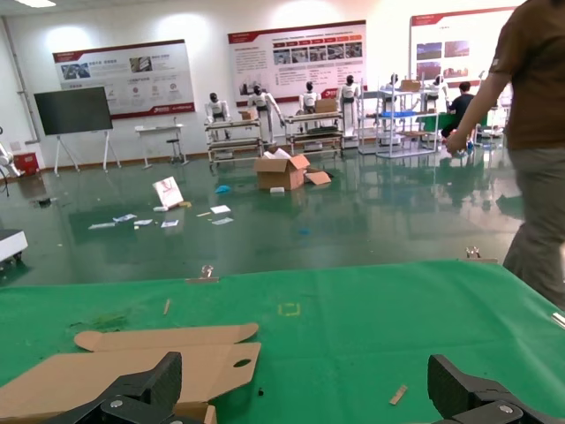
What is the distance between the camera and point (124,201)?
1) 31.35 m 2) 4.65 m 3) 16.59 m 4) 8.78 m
2
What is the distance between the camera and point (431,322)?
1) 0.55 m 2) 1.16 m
1
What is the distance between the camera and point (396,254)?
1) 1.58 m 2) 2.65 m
2
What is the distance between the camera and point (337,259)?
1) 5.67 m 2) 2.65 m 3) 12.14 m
2
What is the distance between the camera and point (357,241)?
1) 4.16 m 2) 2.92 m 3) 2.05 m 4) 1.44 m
2
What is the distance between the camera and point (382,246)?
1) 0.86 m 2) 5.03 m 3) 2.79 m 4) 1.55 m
3
